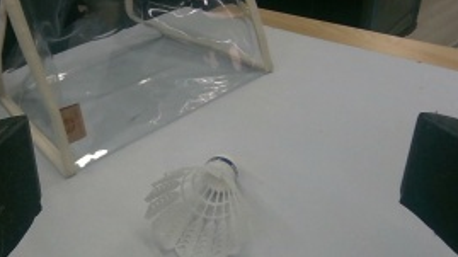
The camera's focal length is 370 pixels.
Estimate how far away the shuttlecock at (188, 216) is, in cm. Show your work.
Real span ~ 7.1 cm
Endpoints: (146, 227), (244, 202)
Span in pixels = sqrt((244 - 146)**2 + (227 - 202)**2) = 101 px
Depth = focal length * real span / span in pixels = 370 * 7.1 / 101 = 26.0 cm
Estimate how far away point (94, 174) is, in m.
0.31
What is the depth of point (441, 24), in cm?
212.3
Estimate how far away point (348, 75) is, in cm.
39.0
